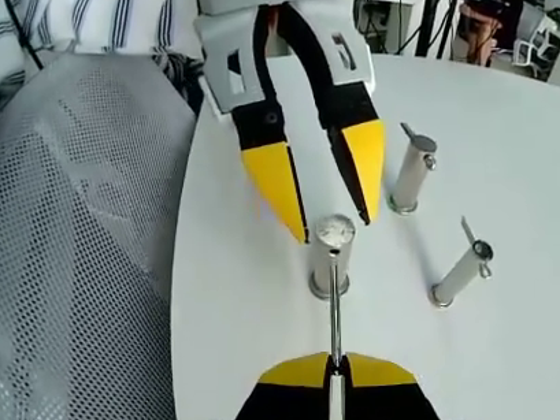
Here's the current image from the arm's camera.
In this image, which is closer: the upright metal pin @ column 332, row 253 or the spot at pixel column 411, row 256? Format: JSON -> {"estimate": "upright metal pin @ column 332, row 253"}
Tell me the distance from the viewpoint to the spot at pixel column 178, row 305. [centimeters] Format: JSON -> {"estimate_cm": 18.3}
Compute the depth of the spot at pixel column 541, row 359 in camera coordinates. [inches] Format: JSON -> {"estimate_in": 4.8}
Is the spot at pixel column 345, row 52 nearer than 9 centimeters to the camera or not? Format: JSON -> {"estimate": false}
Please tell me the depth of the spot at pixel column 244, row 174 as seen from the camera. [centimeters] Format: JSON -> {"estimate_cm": 25.7}
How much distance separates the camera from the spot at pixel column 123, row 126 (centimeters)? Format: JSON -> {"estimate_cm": 23.3}
